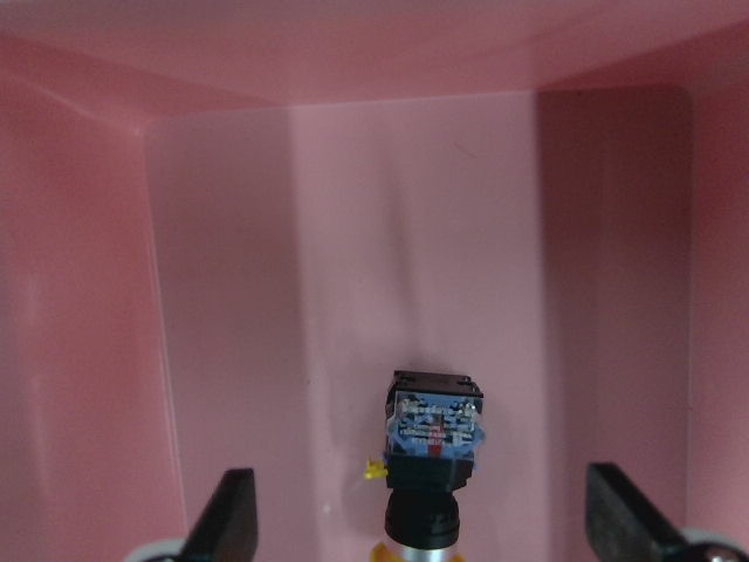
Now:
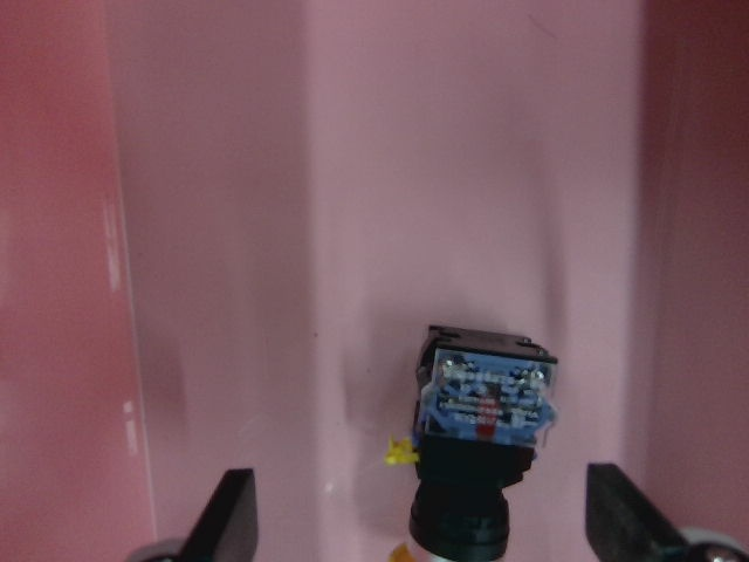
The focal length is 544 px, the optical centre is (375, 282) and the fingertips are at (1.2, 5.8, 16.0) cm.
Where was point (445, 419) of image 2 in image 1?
[405, 442]
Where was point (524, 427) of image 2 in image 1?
[463, 446]
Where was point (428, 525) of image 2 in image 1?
[397, 523]
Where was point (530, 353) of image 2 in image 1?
[465, 390]
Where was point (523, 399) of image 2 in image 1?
[460, 425]
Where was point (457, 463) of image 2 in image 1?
[415, 474]
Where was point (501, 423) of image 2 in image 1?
[445, 443]
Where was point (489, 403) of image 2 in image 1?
[436, 429]
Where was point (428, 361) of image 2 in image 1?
[392, 399]
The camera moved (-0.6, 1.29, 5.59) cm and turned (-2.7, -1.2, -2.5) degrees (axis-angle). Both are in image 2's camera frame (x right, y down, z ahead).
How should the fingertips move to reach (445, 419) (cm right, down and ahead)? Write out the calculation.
Match in image 1: (405, 442)
Lens distortion: small
Corrected for the turn = (405, 442) rotated by (2.7, 1.2, 2.5) degrees = (410, 416)
Disparity in x = 410 − 445 = -35 px
Pixels from centre = 410 − 375 = 35 px
Depth = (focal length × move right − pixels from centre × move ahead) ÷ disparity = (544 × (-0.6) − 35 × 5.59) ÷ (-35) = (-326.4 − 195.65) ÷ (-35) = -522.05 ÷ (-35) = 14.9 cm
Right of the camera = (x − centre x) × depth ÷ focal length = (445 − 375) × 14.9 ÷ 544 = 1.9 cm
Down from the camera = (y − centre y) × depth ÷ focal length = (419 − 282) × 14.9 ÷ 544 = 3.8 cm
From the fingertips = (right, down, depth) − fingertips = (1.9, 3.8, 14.9) − (1.2, 5.8, 16.0) = (0.7, -2.0, -1.1) cm
Would the fingertips close on that exact spot? no
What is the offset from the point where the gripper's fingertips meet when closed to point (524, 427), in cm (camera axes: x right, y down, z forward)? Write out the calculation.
Match in image 1: (463, 446)
Lens distortion: small
Corrected for the turn = (463, 446) rotated by (2.7, 1.2, 2.5) degrees = (467, 423)
Disparity in x = 467 − 524 = -57 px
Pixels from centre = 467 − 375 = 92 px
Depth = (focal length × move right − pixels from centre × move ahead) ÷ disparity = (544 × (-0.6) − 92 × 5.59) ÷ (-57) = (-326.4 − 514.28) ÷ (-57) = -840.68 ÷ (-57) = 14.7 cm
Right of the camera = (x − centre x) × depth ÷ focal length = (524 − 375) × 14.7 ÷ 544 = 4.0 cm
Down from the camera = (y − centre y) × depth ÷ focal length = (427 − 282) × 14.7 ÷ 544 = 3.9 cm
From the fingertips = (right, down, depth) − fingertips = (4.0, 3.9, 14.7) − (1.2, 5.8, 16.0) = (2.8, -1.9, -1.3) cm
Would the fingertips close on that exact spot? no
